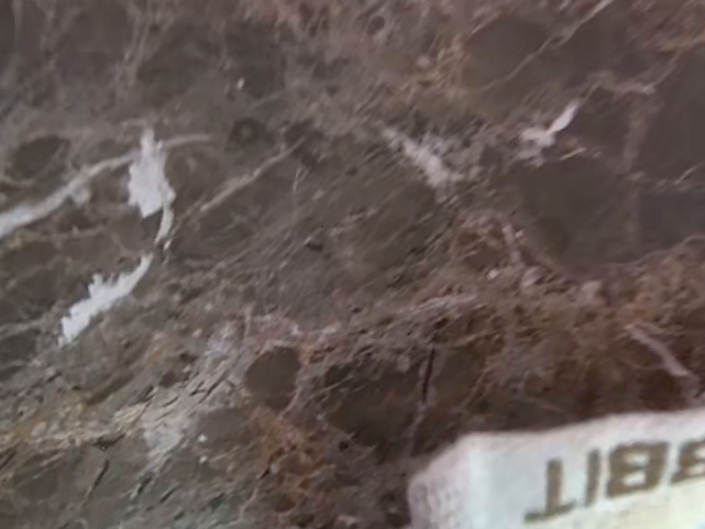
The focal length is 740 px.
What's the camera's distance to the spot at 390,304? Maybe 23.8cm.
What's the length of the vector from the spot at 489,2 to the spot at 188,519? Around 17.8cm.
Looking at this photo, what's the depth of the spot at 190,146? It's 22.0cm away.
How much farther from the viewer is the spot at 409,251 than the spot at 469,503? That's about 14.6cm.
I need to know: is the spot at 489,2 over 10cm from the camera? yes
